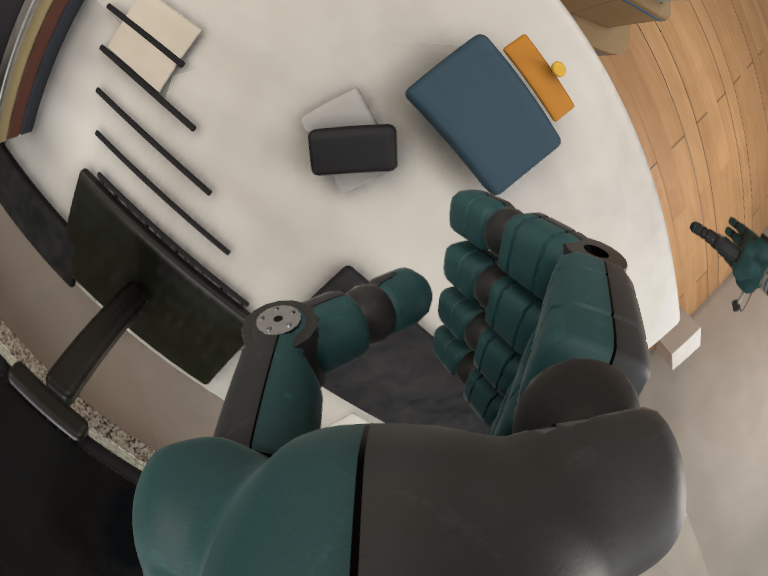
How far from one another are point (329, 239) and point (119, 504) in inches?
15.74

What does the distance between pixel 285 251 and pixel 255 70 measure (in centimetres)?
22.3

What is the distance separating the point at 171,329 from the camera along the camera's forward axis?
42.5 centimetres

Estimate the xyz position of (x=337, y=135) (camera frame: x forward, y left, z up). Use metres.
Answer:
(0.280, 0.046, 0.149)

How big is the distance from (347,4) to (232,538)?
376 millimetres

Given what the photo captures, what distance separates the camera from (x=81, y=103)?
23.6cm

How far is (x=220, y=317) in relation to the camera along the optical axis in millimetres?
412

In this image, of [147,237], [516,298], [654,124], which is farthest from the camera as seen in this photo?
[654,124]

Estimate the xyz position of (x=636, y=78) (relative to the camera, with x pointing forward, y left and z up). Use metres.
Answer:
(0.770, -1.027, 0.852)

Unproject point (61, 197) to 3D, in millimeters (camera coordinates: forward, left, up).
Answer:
(304, 534, 150)

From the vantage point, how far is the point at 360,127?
27.9 cm

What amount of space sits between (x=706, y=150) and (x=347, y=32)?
1867mm

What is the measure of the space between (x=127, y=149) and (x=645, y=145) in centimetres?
166.1

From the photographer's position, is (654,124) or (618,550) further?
(654,124)

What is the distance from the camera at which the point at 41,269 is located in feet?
2.144

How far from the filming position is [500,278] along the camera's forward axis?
0.128 meters

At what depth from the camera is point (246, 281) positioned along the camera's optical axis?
0.401 metres

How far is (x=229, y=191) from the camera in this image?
333 mm

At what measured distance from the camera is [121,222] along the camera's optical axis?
0.323m

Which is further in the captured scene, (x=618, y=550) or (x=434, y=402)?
(x=434, y=402)

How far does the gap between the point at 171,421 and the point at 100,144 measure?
94.0cm

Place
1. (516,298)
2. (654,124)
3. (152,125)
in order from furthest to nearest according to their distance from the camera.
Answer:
(654,124)
(152,125)
(516,298)
